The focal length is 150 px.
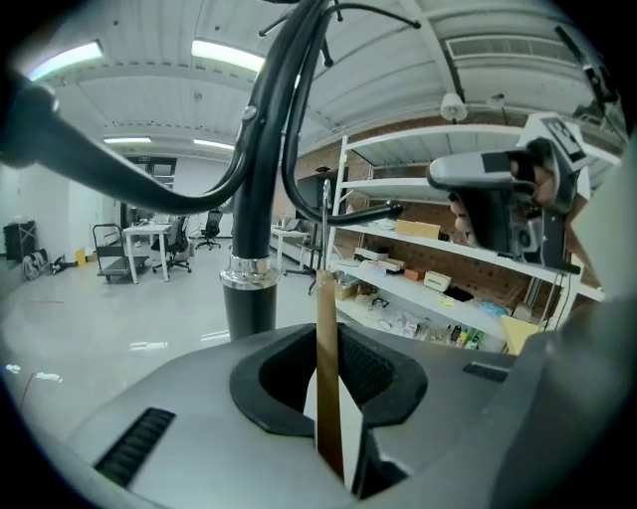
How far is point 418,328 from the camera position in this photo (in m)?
1.234

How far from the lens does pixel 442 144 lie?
2.920 ft

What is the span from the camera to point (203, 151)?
3.245 meters

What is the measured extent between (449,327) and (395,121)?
2.591 metres

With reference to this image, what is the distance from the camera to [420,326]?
4.132 feet

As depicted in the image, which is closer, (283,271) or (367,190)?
(367,190)

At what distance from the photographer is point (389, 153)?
1345mm

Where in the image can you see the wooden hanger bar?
(325,378)

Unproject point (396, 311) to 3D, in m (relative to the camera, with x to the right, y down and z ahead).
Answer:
(0.848, 0.672, 1.519)

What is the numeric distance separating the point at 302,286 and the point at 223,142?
3.791 metres

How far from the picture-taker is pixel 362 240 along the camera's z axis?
2025 millimetres

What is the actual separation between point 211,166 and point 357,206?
484.9 cm

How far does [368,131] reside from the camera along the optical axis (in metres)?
1.852

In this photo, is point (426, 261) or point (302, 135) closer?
point (426, 261)

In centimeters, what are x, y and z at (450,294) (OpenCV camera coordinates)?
(108.7, 36.0, 100.7)

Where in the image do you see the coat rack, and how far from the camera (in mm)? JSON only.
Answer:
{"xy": [262, 179], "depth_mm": 90}

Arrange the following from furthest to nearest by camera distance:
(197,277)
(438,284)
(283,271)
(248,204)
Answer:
(283,271)
(197,277)
(438,284)
(248,204)

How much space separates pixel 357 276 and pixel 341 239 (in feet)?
3.557

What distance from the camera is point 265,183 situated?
0.301ft
